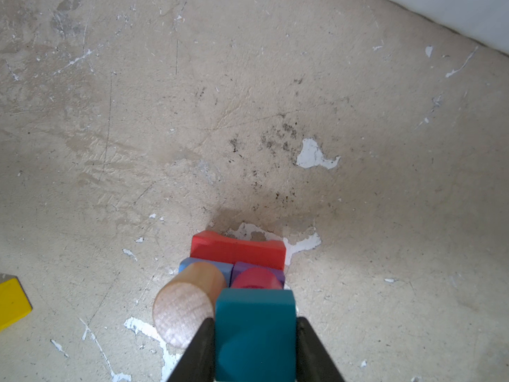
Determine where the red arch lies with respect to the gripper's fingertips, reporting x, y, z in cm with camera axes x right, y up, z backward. (-1.0, 2.0, -5.3)
